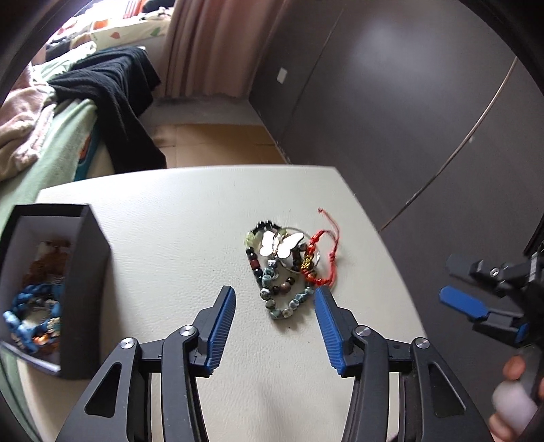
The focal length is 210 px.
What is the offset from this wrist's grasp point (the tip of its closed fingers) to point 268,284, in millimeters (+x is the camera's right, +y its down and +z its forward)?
(-4, 3, 31)

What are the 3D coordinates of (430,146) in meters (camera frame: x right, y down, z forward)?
(0.405, -0.231, 0.389)

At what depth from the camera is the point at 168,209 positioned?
178 mm

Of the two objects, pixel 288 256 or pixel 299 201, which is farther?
pixel 299 201

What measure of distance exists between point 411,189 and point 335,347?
1.833ft

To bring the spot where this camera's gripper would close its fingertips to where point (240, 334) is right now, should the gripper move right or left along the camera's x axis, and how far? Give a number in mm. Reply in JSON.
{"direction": "left", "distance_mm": 24}

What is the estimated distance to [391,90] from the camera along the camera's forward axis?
1.441 feet

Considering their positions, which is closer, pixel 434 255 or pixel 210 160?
pixel 434 255

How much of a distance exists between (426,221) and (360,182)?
265 millimetres

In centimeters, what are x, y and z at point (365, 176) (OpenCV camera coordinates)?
(29.6, -19.4, 61.3)

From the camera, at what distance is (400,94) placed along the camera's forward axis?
16.44 inches

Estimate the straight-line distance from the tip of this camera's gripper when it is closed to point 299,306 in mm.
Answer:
49

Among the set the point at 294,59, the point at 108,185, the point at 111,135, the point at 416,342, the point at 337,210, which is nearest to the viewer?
the point at 416,342

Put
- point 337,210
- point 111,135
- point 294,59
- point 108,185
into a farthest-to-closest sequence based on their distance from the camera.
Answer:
point 294,59
point 111,135
point 337,210
point 108,185

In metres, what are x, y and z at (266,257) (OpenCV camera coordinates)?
(-0.006, 0.018, 0.181)

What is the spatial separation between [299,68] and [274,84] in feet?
0.818

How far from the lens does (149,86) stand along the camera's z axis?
665 mm

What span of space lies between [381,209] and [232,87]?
126.7 cm

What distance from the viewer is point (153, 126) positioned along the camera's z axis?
2.904ft

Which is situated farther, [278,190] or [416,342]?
[278,190]

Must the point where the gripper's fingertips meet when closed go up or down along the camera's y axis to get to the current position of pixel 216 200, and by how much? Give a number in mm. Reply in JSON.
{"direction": "up", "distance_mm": 70}

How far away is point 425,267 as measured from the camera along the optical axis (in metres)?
0.458

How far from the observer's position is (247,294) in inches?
6.31

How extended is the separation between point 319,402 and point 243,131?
120.8cm

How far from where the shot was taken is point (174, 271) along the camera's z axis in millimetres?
151

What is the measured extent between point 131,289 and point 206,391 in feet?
0.305

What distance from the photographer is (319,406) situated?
121 mm
